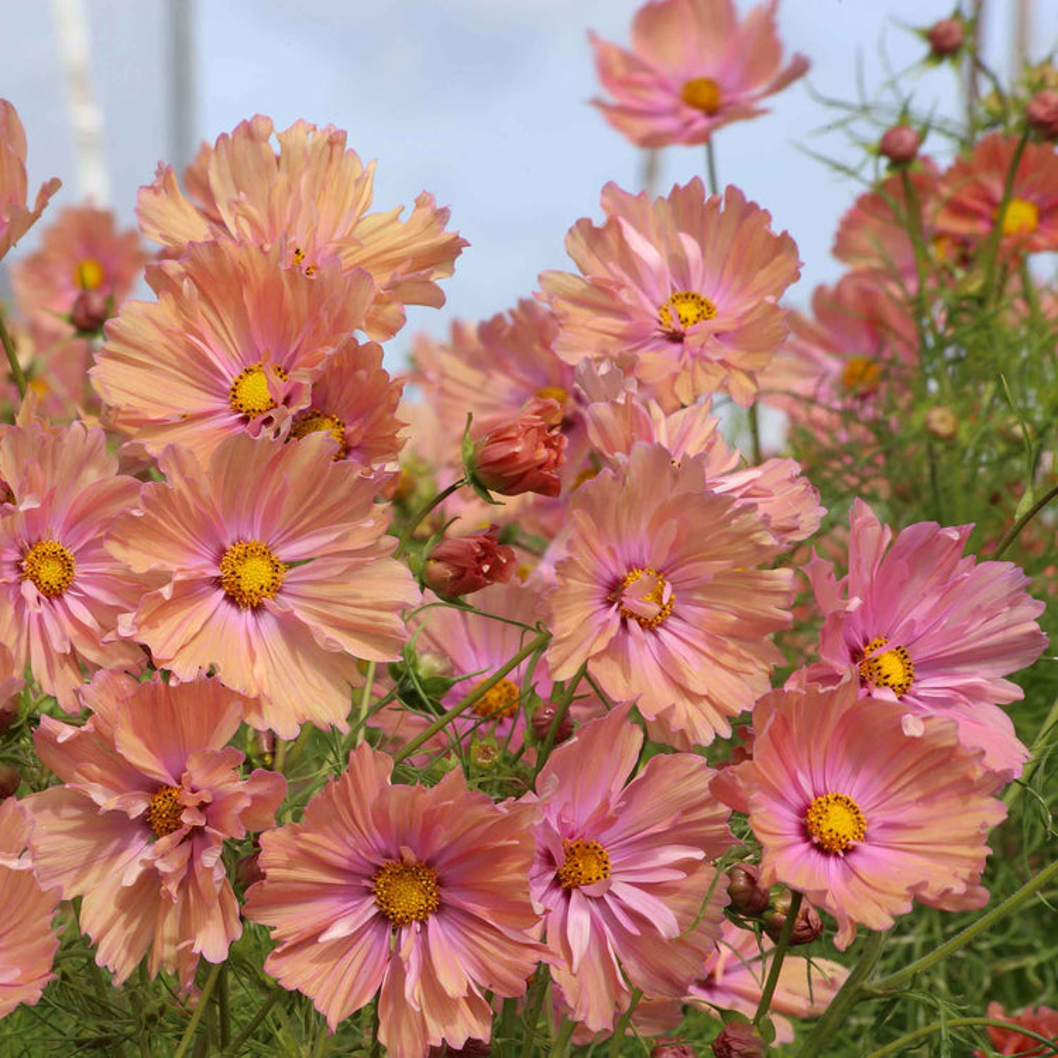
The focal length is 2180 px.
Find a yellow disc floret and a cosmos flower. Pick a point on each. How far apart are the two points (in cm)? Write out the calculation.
Yellow disc floret: pixel (835, 823), depth ≈ 49.5 cm
Cosmos flower: pixel (625, 868), depth ≈ 49.9 cm
Difference in the image plane ≈ 4.9 cm
Depth difference = 49.9 - 49.5 = 0.4 cm
Straight-line distance = √(difference in the image plane² + depth difference²) = √(4.9² + 0.4²) = 4.9 cm
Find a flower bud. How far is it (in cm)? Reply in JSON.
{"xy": [522, 453], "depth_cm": 51.2}
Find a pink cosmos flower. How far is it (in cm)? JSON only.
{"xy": [305, 213], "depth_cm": 53.0}
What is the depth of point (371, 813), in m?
0.478
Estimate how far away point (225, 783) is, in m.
0.471
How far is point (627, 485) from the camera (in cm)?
49.0
